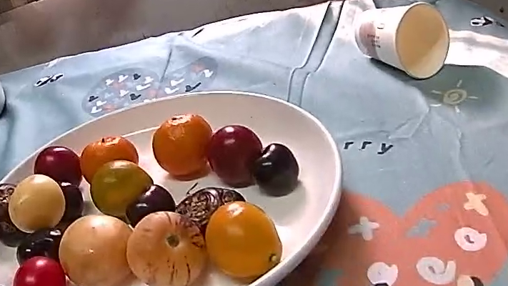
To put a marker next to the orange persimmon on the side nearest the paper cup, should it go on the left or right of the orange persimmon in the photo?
right
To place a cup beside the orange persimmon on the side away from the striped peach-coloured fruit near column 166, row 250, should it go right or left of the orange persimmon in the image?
right
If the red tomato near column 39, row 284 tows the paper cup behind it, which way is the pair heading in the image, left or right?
left
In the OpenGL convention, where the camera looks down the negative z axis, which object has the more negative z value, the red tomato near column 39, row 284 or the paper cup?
the paper cup
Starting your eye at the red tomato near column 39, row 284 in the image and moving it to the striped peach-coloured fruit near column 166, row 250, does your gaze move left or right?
right
